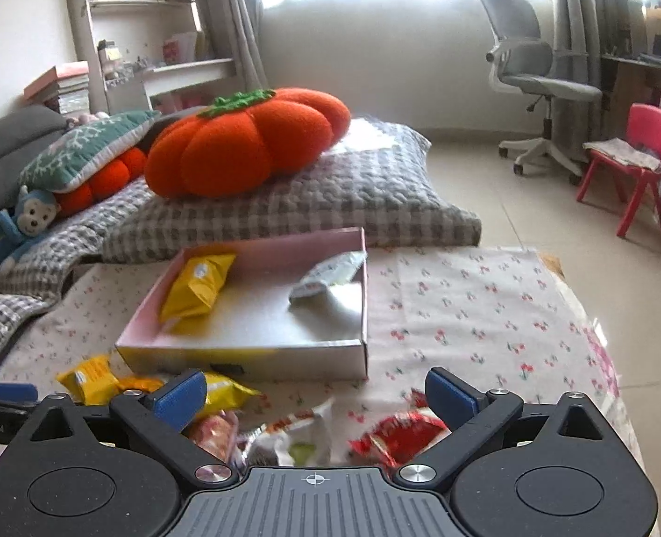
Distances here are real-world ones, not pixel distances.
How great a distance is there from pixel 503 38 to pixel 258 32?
1.451m

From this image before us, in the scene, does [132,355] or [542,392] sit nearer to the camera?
[542,392]

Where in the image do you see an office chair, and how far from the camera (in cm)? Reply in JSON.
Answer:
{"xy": [540, 82], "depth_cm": 121.3}

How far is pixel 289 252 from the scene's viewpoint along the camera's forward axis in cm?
45.4

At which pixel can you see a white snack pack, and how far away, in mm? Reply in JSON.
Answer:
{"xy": [330, 273], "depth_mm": 362}

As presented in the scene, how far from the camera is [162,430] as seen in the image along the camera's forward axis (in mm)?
67

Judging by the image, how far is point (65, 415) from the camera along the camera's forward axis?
0.208 ft

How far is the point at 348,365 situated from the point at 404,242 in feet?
0.772

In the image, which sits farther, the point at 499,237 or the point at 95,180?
the point at 499,237

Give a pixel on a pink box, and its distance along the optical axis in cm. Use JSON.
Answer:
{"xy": [265, 353], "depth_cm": 28.1}

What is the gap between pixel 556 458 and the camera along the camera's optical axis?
0.169 ft

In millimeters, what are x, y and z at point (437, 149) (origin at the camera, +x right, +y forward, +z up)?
(645, 1961, 721)

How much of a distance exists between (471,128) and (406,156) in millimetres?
1736

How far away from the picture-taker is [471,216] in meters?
0.460

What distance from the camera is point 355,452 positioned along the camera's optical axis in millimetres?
234

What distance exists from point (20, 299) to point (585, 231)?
5.345ft

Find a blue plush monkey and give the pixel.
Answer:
(17,226)

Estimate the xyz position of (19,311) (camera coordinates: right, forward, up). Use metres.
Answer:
(-0.511, 0.402, -0.062)

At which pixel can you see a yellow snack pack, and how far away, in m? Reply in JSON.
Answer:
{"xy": [199, 282], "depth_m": 0.393}

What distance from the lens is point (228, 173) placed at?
465 millimetres

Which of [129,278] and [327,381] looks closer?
[327,381]

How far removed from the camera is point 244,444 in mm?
231
